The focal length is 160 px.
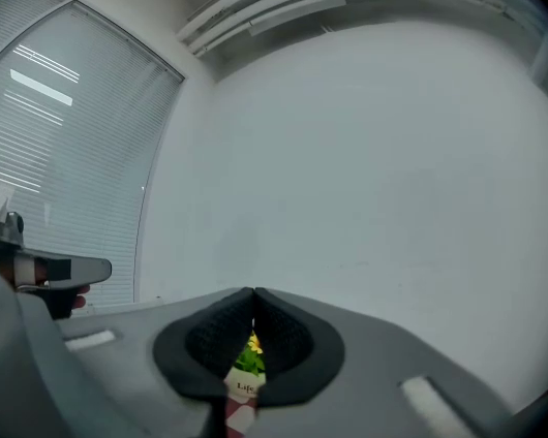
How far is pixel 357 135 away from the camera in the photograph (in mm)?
547

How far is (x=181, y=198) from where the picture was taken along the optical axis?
0.811 metres

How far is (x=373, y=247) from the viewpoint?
0.473 metres

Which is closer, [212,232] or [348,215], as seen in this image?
[348,215]

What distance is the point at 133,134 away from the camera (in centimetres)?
55.2

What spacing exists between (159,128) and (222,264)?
858mm

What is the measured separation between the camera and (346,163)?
0.551m

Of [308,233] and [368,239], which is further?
[308,233]

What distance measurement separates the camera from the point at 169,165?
2.420ft

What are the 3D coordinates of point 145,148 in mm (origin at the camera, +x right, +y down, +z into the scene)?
(-675, -376, 618)

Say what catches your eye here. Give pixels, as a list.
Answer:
- sunflower pot [246, 366]

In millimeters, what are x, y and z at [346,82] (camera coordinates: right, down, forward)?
(383, -667, 593)

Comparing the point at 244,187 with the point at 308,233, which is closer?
the point at 308,233

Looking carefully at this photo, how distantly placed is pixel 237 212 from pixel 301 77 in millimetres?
848

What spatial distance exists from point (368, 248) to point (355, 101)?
623mm

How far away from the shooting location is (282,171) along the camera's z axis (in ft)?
2.131

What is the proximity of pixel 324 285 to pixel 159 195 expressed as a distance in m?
0.864

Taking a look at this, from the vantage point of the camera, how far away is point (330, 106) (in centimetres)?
61.2
